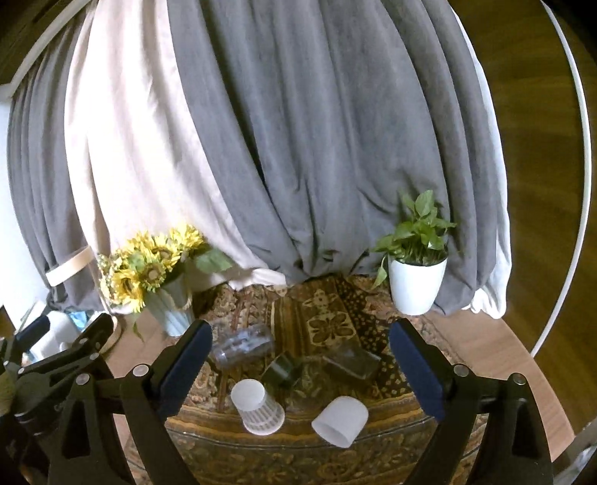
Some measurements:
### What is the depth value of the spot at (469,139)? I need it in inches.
13.2 inches

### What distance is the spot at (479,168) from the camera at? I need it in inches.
13.5 inches

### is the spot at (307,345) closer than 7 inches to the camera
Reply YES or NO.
NO

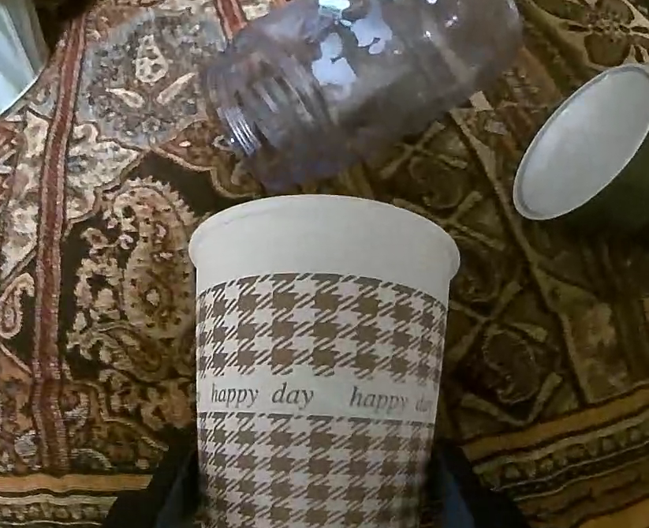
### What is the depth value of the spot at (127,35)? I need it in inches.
10.3 inches

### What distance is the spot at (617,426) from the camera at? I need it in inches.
5.5 inches

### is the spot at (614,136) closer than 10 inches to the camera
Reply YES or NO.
YES

